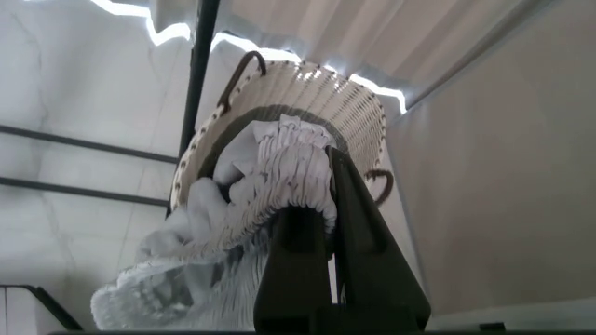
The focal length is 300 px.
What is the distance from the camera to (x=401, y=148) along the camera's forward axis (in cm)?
129.3

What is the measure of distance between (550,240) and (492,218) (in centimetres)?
16.1

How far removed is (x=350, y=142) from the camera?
2.589 feet

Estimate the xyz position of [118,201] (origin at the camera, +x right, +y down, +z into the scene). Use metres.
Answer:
(-0.474, 0.087, 0.802)

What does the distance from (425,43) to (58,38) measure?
1371 mm

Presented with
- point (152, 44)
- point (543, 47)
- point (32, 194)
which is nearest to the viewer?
point (32, 194)

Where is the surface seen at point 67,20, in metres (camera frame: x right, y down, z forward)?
(-0.773, -0.507, 1.004)

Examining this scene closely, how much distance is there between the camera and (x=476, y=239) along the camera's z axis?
37.88 inches

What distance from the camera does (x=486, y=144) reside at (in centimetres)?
100.4

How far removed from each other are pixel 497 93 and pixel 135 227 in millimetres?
1204

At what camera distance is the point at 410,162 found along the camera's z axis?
123.9 cm

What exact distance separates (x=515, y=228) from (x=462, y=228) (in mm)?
162

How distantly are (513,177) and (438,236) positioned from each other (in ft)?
1.034

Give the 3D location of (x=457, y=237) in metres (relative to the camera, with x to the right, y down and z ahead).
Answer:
(0.552, 0.234, 1.016)

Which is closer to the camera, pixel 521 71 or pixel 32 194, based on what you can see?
pixel 32 194

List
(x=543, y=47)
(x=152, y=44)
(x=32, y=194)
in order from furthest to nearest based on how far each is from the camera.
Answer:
(x=152, y=44)
(x=543, y=47)
(x=32, y=194)

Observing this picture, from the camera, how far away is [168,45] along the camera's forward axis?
113.0 cm

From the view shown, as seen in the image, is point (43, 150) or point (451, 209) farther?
point (451, 209)

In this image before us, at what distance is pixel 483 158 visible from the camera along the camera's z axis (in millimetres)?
1002

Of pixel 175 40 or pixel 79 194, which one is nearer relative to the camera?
pixel 79 194

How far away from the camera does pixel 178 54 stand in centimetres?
113.2

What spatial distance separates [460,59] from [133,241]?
1.413 metres

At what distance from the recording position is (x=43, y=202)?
0.737m
